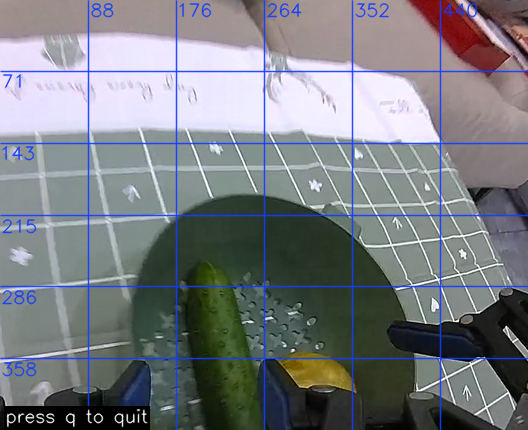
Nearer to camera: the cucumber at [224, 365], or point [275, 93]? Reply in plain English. Comparing the cucumber at [224, 365] with point [275, 93], the nearer to the camera is the cucumber at [224, 365].
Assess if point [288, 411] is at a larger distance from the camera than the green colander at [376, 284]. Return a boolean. false
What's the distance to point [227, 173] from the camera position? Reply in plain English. The distance between the lens and point [227, 173] is 17 inches.
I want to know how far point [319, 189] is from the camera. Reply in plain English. The depth of point [319, 189] is 18 inches.
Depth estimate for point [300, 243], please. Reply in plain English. The estimated depth of point [300, 243] from the camera is 13 inches.
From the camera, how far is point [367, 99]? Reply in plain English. Measured from the camera, point [367, 99] is 25 inches away.
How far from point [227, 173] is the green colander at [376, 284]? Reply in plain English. Measured in 3D, the distance from the green colander at [376, 284] to point [227, 173] is 7 inches.
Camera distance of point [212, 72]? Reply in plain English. Measured from the camera, point [212, 72] is 20 inches away.
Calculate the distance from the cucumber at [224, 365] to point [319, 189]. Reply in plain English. The cucumber at [224, 365] and point [319, 189] are 9 inches apart.
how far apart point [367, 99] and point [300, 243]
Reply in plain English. The estimated distance from point [300, 243] to point [367, 99] is 14 inches.
